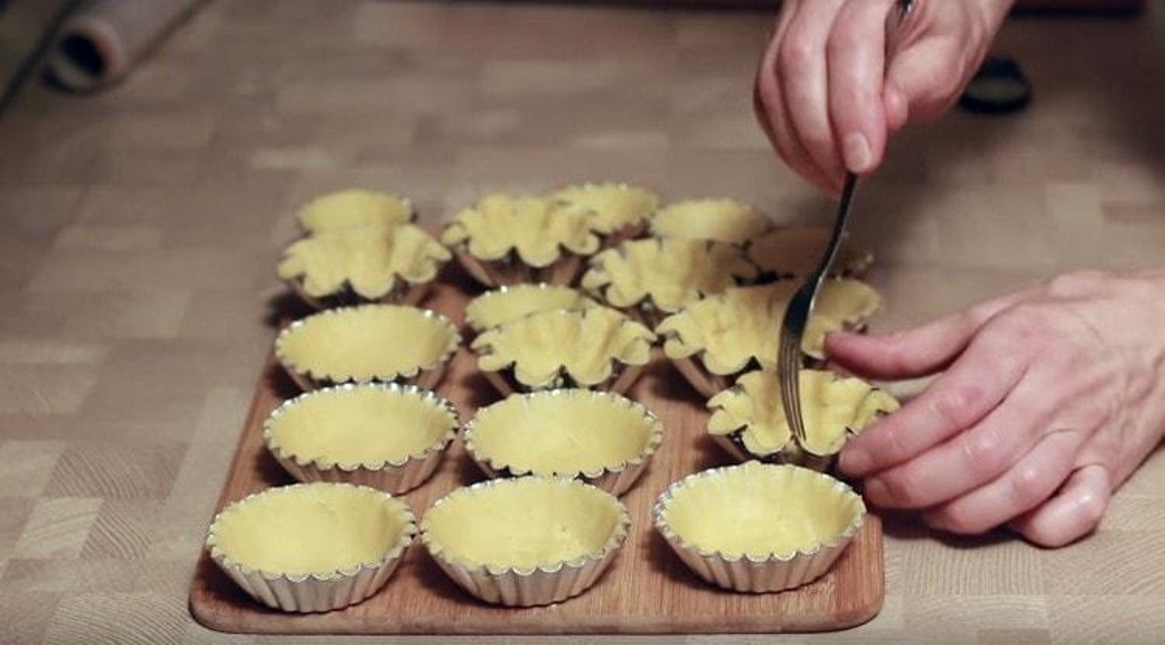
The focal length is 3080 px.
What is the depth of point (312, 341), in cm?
131.8
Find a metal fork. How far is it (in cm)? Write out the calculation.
Pixel: (802, 316)
Edges: (792, 431), (848, 173)
Size in the image = √((848 - 792)² + (431 - 173)²) = 264 px
Real size ≈ 10.5 cm
Depth = focal length × real size / size in the image = 3080 × 10.5 / 264 = 122.5 cm
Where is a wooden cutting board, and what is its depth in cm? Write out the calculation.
Pixel: (600, 606)
Edges: (218, 504), (879, 564)
Size in the image = √((879 - 218)² + (564 - 504)²) = 664 px
Real size ≈ 25.1 cm
Depth = focal length × real size / size in the image = 3080 × 25.1 / 664 = 116.4 cm
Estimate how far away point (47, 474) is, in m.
1.261
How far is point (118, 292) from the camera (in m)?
1.403
